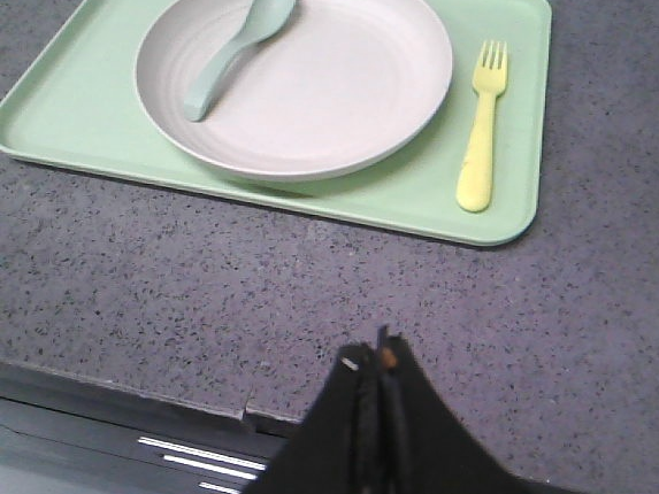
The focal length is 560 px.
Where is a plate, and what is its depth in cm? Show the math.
Location: (323, 100)
Opposite edges: (136, 75), (450, 75)
Size in the image = 450 − 136 = 314 px
Real size ≈ 21.6 cm
Distance = focal length × real size / size in the image = 560 × 21.6 / 314 = 38.5 cm
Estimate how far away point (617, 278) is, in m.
0.34
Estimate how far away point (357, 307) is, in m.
0.33
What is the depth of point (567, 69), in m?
0.44
